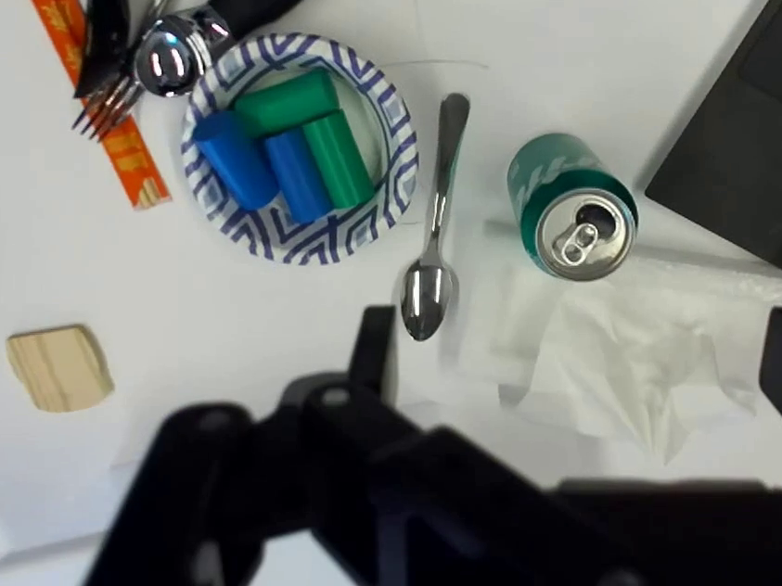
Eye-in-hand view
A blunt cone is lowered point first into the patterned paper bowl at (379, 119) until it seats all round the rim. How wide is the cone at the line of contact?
~13 cm.
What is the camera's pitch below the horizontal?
~65°.
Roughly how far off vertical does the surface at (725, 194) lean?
~89°.
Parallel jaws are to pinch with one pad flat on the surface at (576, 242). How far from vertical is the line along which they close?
~10°.
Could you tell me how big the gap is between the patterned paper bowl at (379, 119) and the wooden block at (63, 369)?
~16 cm.
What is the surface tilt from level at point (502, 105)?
~0°.
